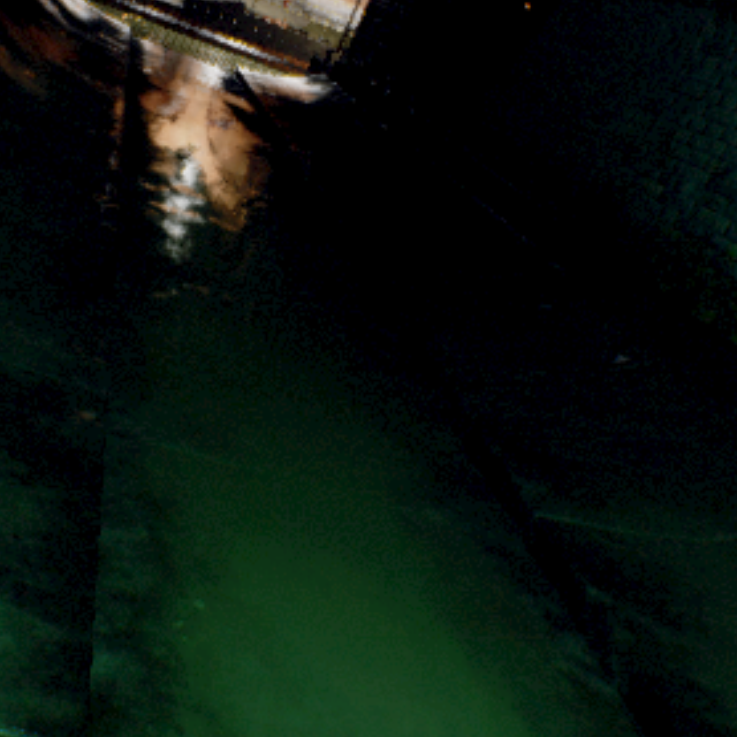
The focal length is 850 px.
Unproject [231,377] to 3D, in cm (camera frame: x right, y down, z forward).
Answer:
(-58, 2, 353)

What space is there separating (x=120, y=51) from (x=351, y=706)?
26.9 ft

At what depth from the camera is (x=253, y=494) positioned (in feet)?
9.52

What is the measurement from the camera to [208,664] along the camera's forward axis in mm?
2214

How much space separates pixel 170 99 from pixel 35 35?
169 centimetres

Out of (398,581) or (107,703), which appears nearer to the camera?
(107,703)

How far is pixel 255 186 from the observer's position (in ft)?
21.1

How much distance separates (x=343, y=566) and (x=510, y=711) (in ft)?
1.91

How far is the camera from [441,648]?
8.88 ft

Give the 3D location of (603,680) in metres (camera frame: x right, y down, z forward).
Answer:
(0.67, 0.89, 2.96)

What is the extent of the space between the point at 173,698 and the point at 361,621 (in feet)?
2.27

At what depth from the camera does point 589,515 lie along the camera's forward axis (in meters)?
3.59

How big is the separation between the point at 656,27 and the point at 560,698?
4.64 m

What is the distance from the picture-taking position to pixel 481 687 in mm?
2645

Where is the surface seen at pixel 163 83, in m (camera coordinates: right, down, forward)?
(-2.28, -3.15, 8.75)

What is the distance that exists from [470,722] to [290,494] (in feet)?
2.84

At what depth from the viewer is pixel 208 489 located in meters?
2.81

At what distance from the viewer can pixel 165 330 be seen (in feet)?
11.9

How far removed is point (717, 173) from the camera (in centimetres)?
506
